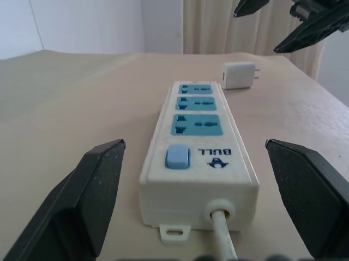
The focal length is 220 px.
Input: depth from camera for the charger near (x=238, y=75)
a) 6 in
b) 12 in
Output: b
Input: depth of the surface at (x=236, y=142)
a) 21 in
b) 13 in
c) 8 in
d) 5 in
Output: d
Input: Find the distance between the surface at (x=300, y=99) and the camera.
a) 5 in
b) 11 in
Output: b
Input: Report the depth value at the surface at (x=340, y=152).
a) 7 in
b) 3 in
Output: a
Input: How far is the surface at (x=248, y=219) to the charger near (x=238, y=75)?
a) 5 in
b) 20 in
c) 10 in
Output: c
